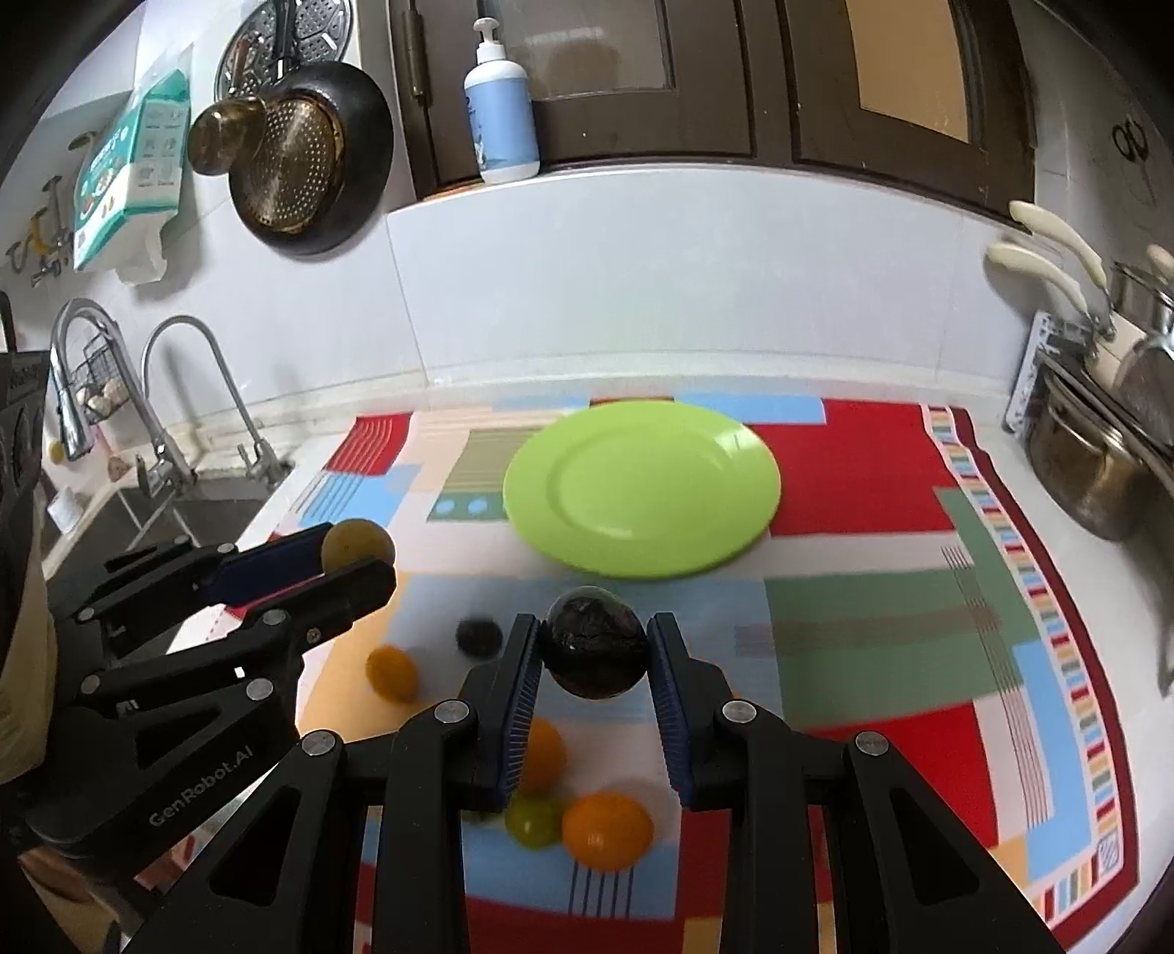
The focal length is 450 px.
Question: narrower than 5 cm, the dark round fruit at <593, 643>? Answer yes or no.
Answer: yes

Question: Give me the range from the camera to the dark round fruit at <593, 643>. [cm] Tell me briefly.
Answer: It's roughly 9.9 cm from the lens.

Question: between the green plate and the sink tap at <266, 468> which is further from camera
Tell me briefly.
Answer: Probably the sink tap.

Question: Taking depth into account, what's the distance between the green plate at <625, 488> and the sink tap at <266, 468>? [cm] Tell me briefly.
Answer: Around 44.5 cm, point to point.

